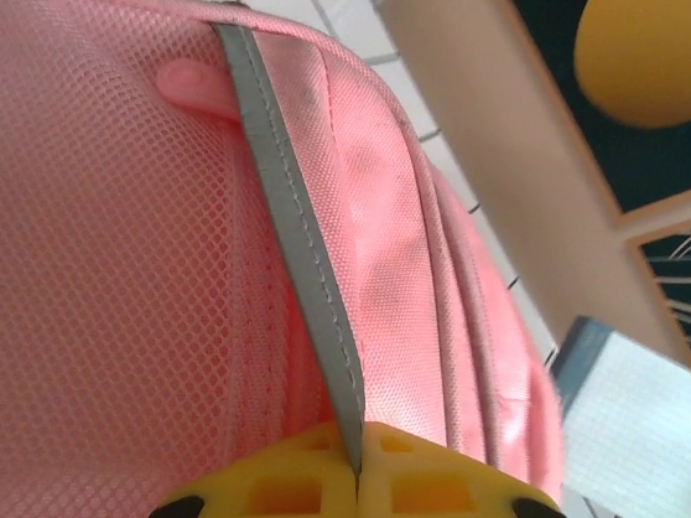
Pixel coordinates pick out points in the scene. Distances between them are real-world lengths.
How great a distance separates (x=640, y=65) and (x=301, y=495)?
589mm

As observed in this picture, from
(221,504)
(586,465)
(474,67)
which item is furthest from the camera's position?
(474,67)

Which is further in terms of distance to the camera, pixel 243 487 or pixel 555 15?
pixel 555 15

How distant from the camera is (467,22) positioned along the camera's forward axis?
1.951 feet

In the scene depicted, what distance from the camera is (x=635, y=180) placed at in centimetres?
55.2

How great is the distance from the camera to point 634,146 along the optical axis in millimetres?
541

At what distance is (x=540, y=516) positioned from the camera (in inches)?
2.36

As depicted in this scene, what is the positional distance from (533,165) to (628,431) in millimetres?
405

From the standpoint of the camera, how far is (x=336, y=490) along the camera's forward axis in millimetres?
66

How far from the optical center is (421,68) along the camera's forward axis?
2.019ft

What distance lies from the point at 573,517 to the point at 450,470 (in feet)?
1.85

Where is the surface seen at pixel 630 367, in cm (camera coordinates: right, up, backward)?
(16.7, -6.3, -28.3)

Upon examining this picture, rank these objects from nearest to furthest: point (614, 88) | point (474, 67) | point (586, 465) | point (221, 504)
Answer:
point (221, 504), point (586, 465), point (614, 88), point (474, 67)

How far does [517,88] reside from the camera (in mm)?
590

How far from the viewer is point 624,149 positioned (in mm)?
547

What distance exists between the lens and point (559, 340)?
0.61m

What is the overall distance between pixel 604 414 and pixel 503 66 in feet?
1.47

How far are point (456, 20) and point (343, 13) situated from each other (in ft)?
0.51

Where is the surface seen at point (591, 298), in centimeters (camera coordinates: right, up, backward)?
(31.8, -5.1, -63.0)

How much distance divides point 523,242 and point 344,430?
600 mm

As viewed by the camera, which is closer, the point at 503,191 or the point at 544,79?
the point at 544,79

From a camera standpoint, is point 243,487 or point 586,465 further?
point 586,465

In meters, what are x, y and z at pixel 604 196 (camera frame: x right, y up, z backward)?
(0.307, 0.074, -0.577)
